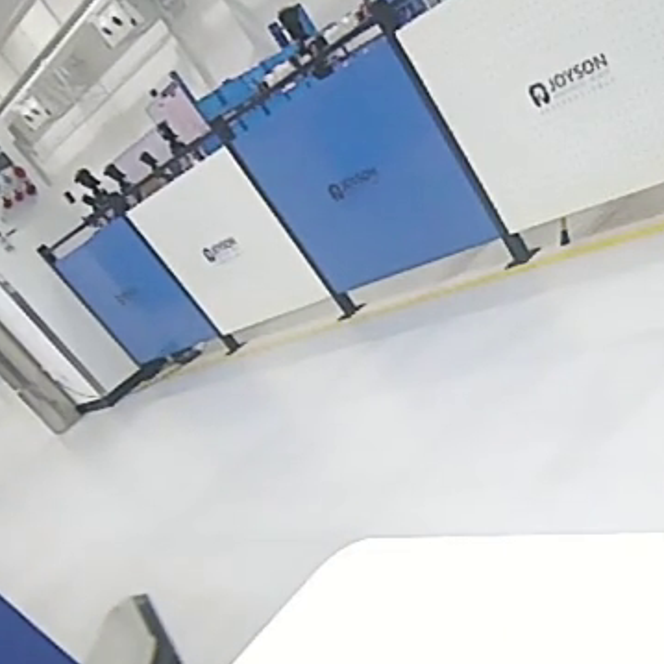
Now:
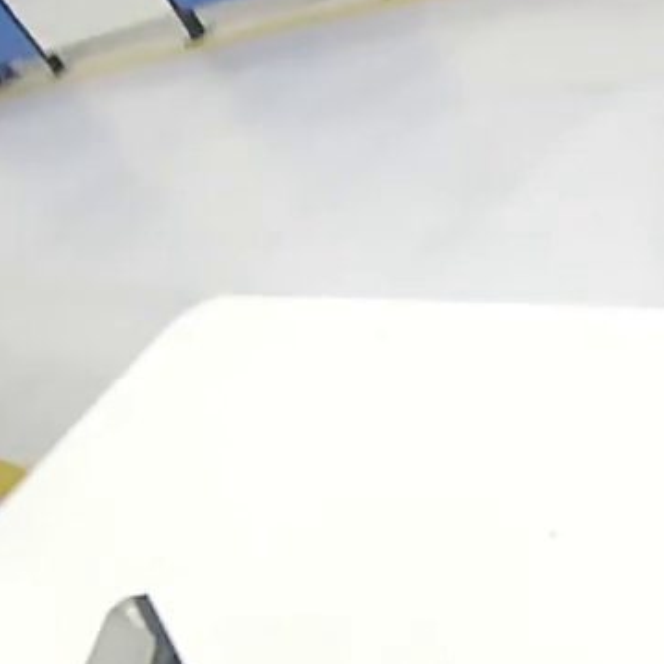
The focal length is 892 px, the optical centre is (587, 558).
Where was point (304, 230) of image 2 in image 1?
[437, 470]
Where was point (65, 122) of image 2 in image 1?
[237, 392]
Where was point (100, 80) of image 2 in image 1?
[268, 355]
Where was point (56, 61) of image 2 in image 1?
[232, 342]
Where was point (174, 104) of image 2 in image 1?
[329, 372]
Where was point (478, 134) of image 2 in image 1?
[590, 377]
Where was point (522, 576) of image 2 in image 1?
out of view
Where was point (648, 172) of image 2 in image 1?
out of view
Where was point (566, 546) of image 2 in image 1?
out of view
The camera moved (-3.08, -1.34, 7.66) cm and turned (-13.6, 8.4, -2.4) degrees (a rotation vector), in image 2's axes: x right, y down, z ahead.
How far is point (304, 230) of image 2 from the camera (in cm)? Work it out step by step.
Match in image 1: (437, 470)
Lens distortion: too large to triangulate
Depth: about 248.7 cm
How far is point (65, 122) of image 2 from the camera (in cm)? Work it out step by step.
Match in image 1: (237, 392)
Lens distortion: too large to triangulate
Depth: about 420.8 cm
